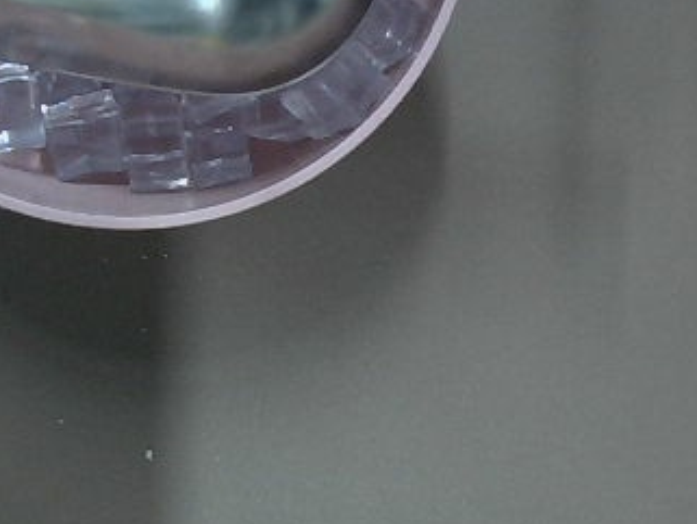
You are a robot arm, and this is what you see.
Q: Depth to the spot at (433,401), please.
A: About 38.3 centimeters.
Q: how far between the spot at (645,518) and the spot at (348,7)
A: About 22.8 centimeters.
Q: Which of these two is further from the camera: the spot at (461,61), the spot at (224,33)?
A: The spot at (461,61).
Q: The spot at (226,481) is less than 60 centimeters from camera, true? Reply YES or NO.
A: YES.
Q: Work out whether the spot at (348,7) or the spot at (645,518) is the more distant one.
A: The spot at (645,518).
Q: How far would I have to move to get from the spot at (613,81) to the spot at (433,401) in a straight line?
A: About 14.2 centimeters.
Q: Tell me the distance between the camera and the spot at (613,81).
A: About 38.6 centimeters.
